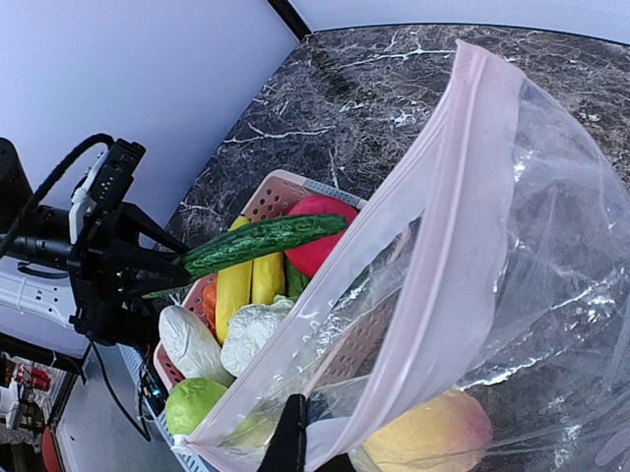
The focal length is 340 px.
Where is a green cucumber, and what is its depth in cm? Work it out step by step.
Position in the image: (257, 240)
Edges: (254, 223), (265, 255)
Size in the image = √((265 − 254)² + (255 − 223)²) = 34 px
Physical size ≈ 2.6 cm
Depth = focal length × physical size ÷ size in the image = 340 × 2.6 ÷ 34 = 26.0 cm
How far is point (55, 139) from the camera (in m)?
0.494
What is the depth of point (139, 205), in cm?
65.4
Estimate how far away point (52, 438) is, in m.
0.627
